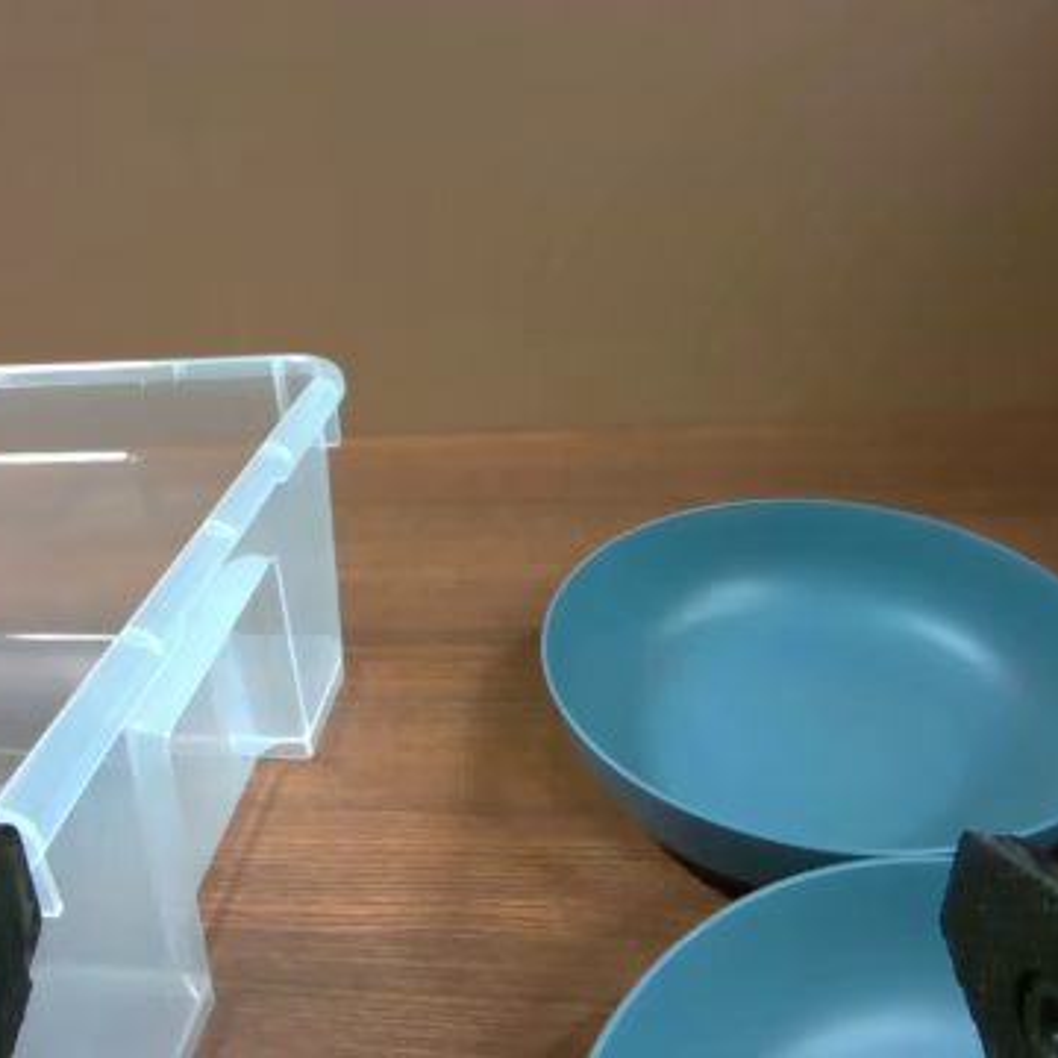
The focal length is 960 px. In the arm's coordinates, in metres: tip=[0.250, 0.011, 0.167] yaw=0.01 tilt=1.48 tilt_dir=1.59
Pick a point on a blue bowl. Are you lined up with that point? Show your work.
Blue bowl: pixel (847, 689)
Where the gripper would land if lowered vertically: below the picture
Offset right in the picture: about 0.120 m
Offset up in the picture: about 0.236 m
Picture right, in the arm's axes = (cos(yaw), sin(yaw)) = (cos(0.01), sin(0.01)) = (1.000, 0.010)
Picture up, in the arm's axes = (-sin(yaw), cos(yaw)) = (-0.010, 1.000)
Move = offset right * picture right + offset up * picture up = 0.120 * (1.000, 0.010) + 0.236 * (-0.010, 1.000) = (0.118, 0.237) m
Target = tip + move = (0.250, 0.011) + (0.118, 0.237) = (0.368, 0.248) m
Distance to move = sqrt(0.118^2 + 0.237^2) = 0.265 m
Lined up (within 0.02 m)? 0.265 >= 0.02, so no
